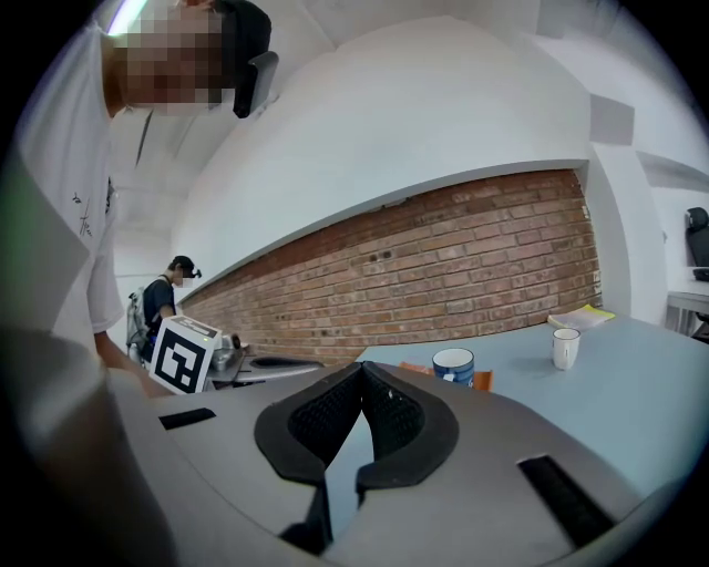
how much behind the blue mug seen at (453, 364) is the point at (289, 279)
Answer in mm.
782
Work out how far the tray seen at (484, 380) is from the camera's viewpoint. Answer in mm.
283
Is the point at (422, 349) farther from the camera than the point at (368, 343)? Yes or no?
No.
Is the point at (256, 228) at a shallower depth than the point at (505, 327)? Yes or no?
No.
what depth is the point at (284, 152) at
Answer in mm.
840
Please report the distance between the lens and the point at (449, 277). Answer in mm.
677
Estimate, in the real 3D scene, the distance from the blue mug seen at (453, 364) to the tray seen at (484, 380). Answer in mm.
117
